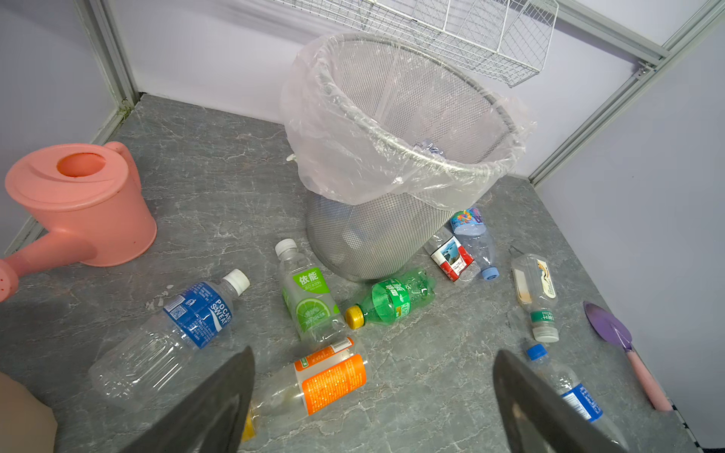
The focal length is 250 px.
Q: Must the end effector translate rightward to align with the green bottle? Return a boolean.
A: True
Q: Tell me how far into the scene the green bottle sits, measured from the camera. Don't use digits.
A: Forty centimetres.
